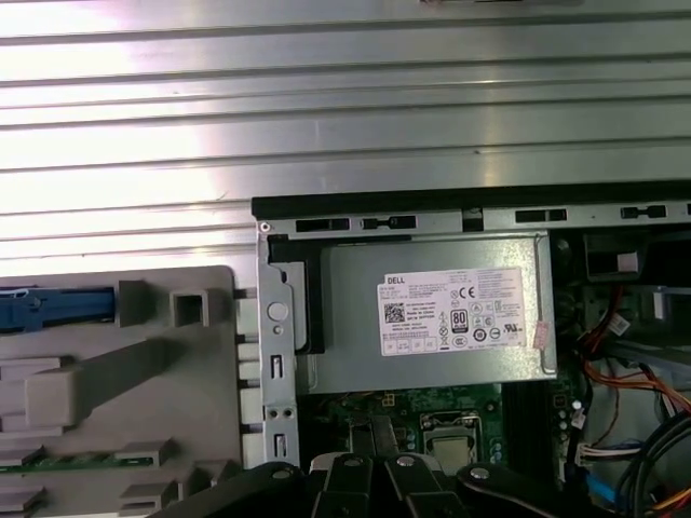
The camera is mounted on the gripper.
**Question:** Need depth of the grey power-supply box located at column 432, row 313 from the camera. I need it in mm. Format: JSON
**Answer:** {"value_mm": 224}

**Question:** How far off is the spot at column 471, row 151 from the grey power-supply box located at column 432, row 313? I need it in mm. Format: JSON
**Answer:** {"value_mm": 220}

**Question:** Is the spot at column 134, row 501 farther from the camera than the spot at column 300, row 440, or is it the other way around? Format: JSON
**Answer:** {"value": "spot at column 134, row 501"}

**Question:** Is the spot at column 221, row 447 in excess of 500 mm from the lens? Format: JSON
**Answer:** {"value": false}

